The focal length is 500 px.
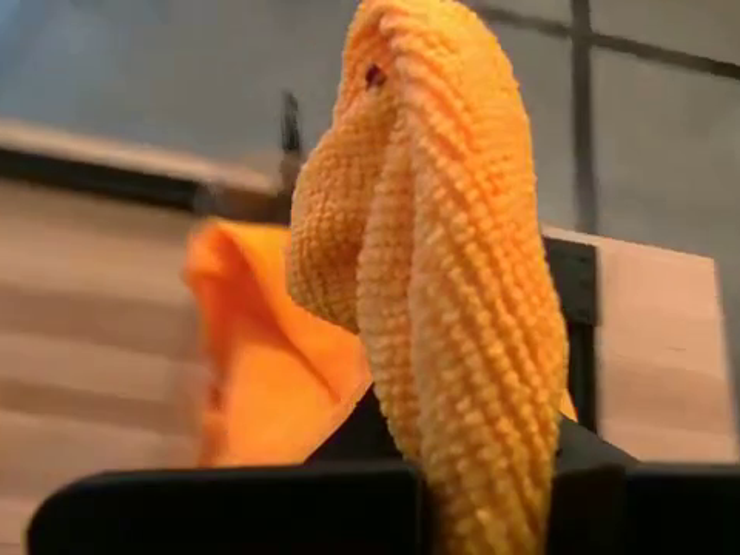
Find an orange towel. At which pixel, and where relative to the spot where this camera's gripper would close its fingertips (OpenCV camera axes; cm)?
[435, 264], offset (-0.8, -2.1, -4.3)

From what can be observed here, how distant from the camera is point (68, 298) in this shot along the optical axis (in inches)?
12.48

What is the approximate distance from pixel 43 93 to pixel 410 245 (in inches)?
64.27

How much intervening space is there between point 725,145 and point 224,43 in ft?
5.50

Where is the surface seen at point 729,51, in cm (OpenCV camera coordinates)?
(139.5, -87.7, 184.3)

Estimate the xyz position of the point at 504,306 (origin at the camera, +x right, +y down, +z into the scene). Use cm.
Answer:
(1.7, 0.4, 6.4)

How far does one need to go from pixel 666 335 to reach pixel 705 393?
4.9 cm

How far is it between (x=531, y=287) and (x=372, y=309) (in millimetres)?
25

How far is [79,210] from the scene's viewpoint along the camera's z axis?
0.34 meters

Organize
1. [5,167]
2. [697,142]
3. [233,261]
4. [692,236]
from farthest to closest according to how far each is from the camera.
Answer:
[697,142], [692,236], [5,167], [233,261]

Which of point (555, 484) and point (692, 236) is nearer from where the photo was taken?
point (555, 484)

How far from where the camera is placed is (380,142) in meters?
0.09

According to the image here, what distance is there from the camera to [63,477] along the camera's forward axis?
11.13 inches

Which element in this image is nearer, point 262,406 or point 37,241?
point 262,406

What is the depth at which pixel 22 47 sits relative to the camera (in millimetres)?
1411

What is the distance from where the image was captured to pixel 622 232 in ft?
4.74

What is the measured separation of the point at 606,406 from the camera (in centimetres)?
33.5

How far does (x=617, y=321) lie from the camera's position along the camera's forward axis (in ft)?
1.17
